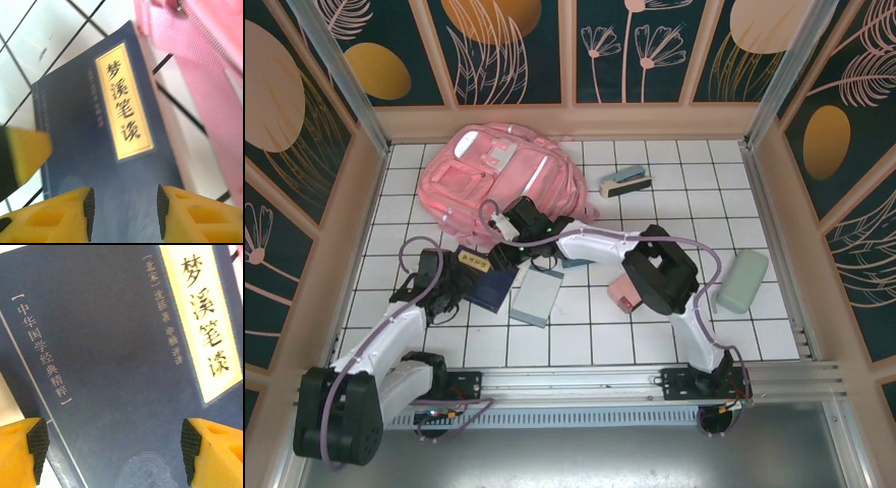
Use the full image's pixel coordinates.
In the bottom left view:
(1) Which way should the end effector shift to line up with the yellow title label at (204, 314), left or right?
Solution: right
(2) Is the yellow title label at (204, 314) beyond where the jaws end up after a 80 mm advance along their pointing direction?
Solution: no
